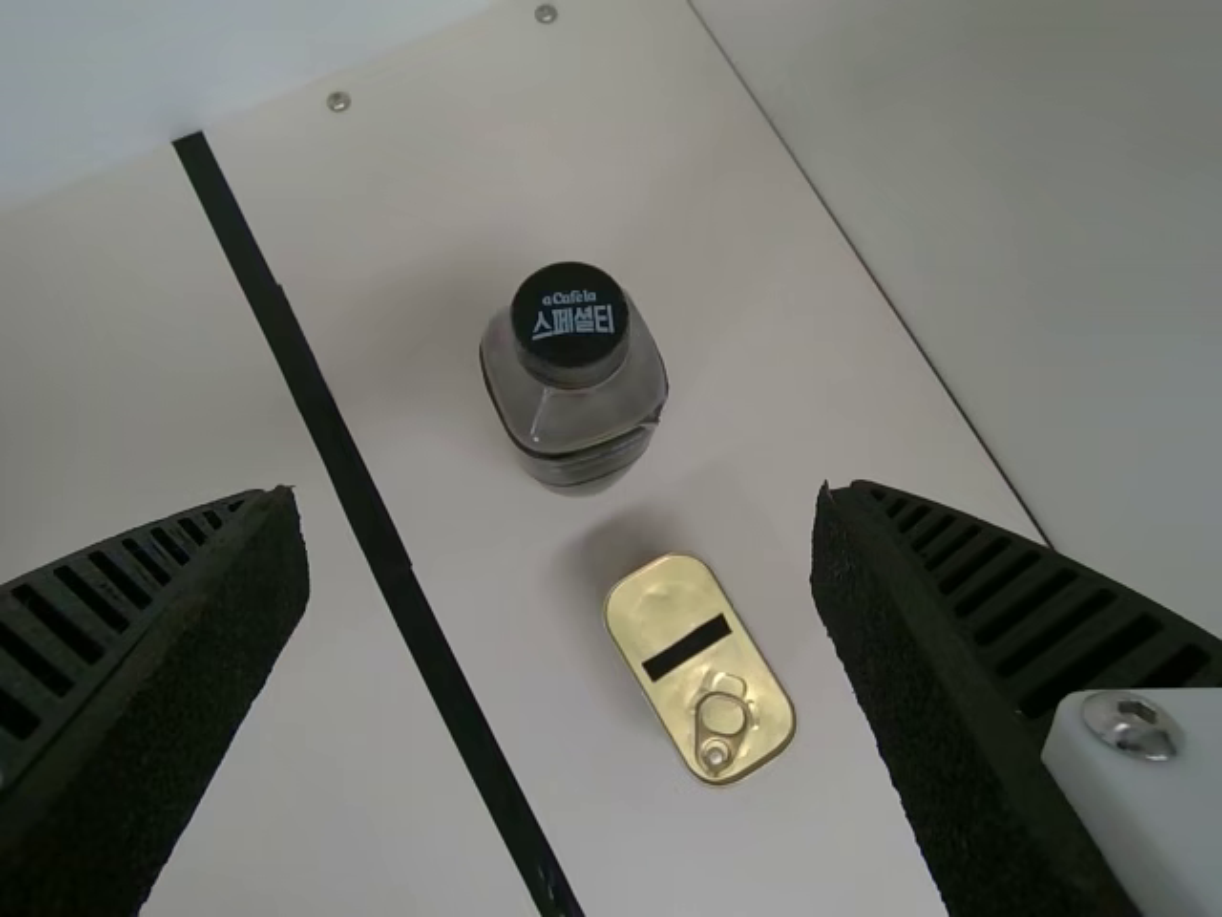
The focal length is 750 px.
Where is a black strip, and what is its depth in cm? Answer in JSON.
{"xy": [715, 629], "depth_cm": 33.8}
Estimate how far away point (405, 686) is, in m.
0.373
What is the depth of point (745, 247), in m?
0.435
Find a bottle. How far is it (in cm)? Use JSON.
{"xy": [575, 373], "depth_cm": 24.4}
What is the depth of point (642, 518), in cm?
39.7
